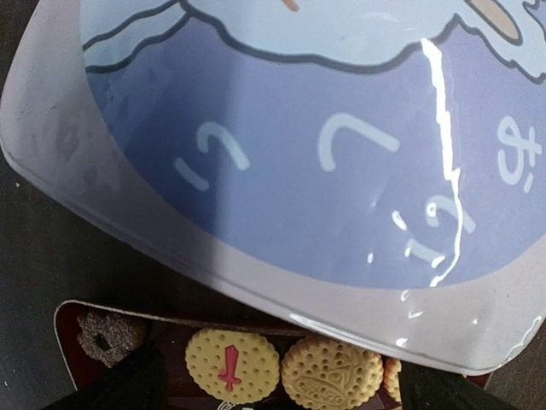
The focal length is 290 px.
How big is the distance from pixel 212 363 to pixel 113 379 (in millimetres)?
68

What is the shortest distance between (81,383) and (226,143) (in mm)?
187

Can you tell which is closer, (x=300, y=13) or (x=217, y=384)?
(x=300, y=13)

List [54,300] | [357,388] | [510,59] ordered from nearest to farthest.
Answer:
[510,59], [357,388], [54,300]

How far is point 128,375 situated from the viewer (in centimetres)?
6.9

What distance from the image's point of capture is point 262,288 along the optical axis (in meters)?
0.057

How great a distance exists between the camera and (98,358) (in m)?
0.131

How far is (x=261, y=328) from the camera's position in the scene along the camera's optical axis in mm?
113

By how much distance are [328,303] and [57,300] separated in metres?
0.183

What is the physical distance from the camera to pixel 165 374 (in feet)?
0.310

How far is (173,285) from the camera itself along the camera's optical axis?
132 millimetres

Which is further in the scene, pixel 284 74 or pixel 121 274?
pixel 121 274

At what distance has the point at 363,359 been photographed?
113 millimetres

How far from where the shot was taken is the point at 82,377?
133mm

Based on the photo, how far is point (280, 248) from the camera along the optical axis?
0.055 m

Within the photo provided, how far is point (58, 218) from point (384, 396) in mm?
204

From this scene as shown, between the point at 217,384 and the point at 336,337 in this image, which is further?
the point at 217,384

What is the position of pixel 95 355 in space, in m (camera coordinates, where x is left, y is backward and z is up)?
(0.109, -0.131, -0.083)

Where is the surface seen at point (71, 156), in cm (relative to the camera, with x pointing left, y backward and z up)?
(5.0, -5.5, 1.4)

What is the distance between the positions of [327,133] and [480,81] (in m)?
0.036

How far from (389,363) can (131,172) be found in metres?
0.128

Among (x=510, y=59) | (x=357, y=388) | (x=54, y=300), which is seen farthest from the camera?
(x=54, y=300)

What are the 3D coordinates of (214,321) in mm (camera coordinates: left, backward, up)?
(29, -120, -48)
